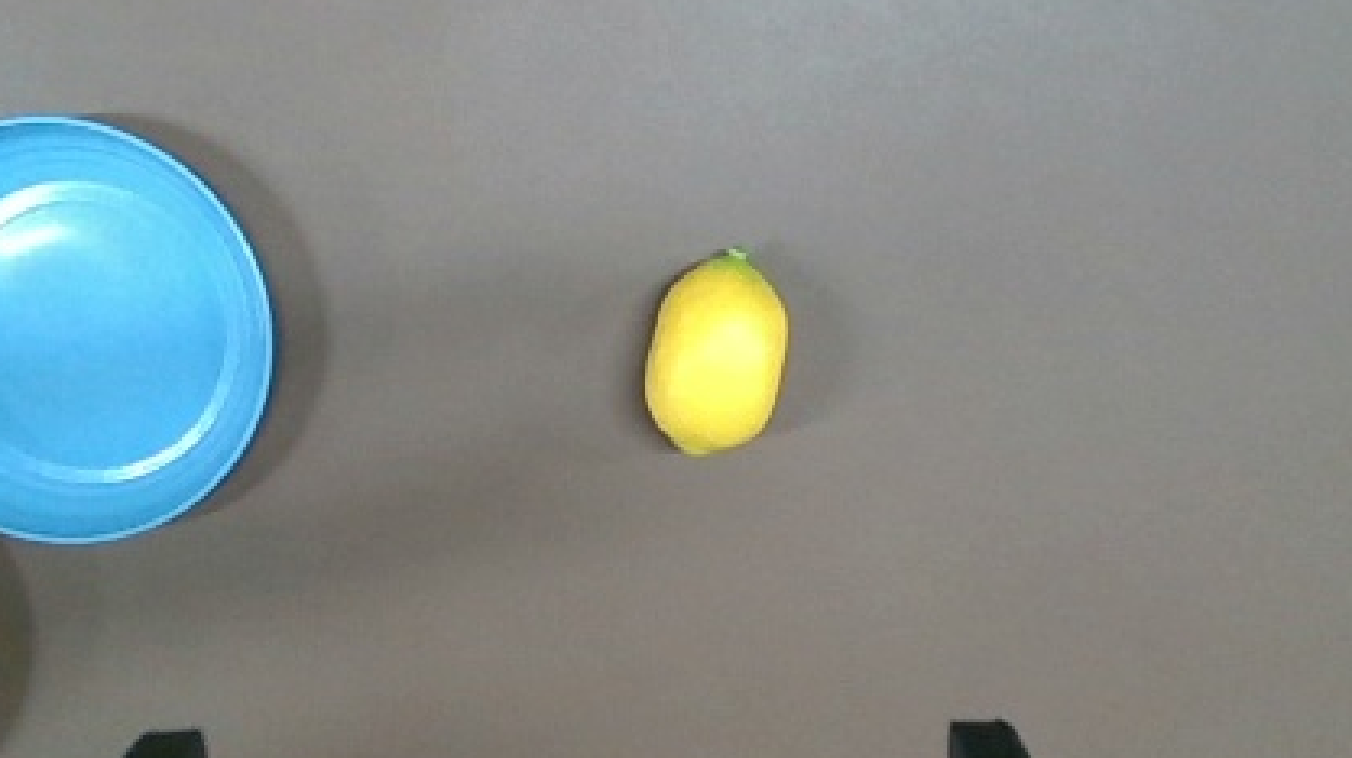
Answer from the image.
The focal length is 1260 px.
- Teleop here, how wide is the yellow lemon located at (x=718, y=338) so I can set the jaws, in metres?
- 0.055 m.
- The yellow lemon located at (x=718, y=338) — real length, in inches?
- 3.5 in.
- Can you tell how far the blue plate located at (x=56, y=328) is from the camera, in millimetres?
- 581 mm.
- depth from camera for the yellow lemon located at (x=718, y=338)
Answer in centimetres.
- 52.4 cm.
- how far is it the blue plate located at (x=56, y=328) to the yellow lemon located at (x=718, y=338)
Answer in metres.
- 0.310 m.
